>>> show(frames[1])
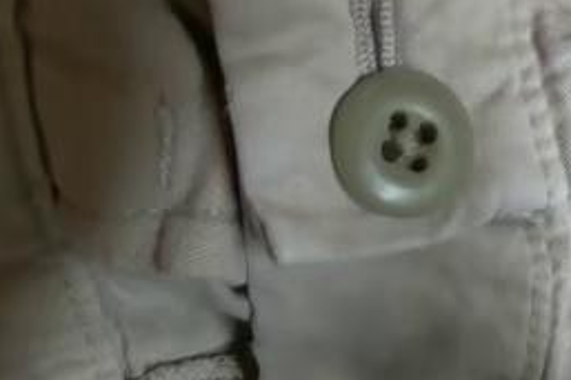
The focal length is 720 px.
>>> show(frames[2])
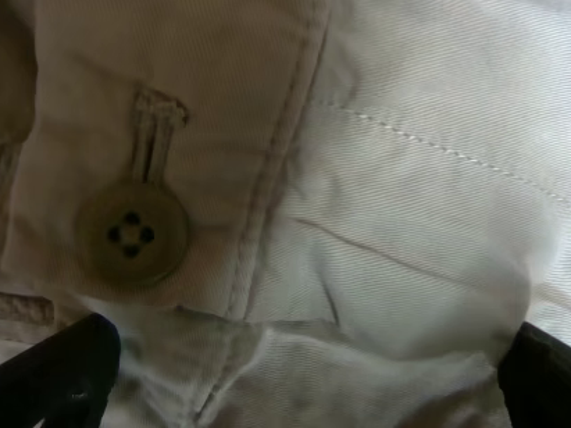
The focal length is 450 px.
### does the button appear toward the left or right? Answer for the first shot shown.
right

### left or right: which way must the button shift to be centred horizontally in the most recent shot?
right

